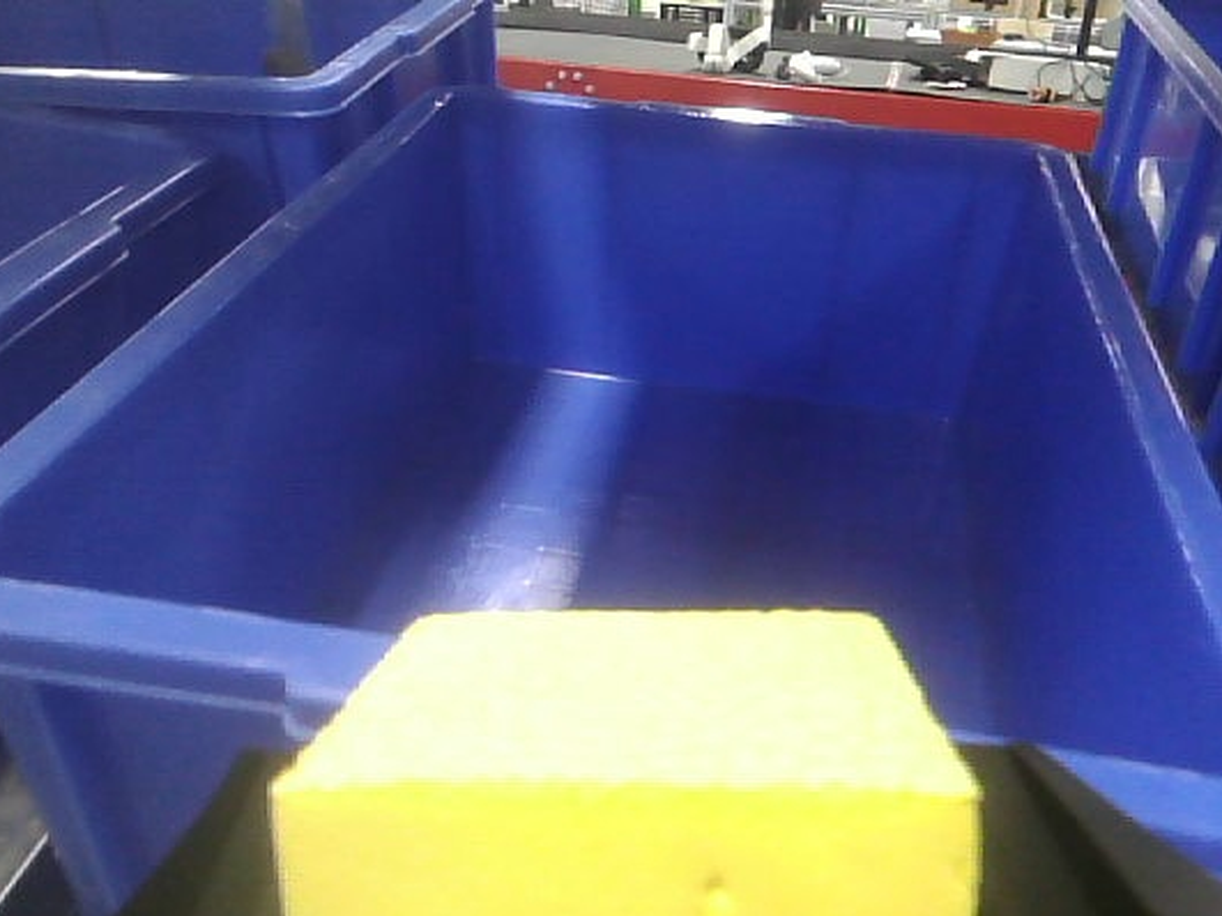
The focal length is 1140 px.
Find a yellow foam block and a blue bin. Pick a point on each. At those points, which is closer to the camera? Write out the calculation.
Yellow foam block: pixel (606, 857), depth ≈ 7.6 cm
Blue bin: pixel (567, 350), depth ≈ 72.9 cm
Compare the depths: 7.6 < 72.9
Answer: yellow foam block
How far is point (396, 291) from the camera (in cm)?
59.3
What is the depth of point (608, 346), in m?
0.723
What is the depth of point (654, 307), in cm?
70.4
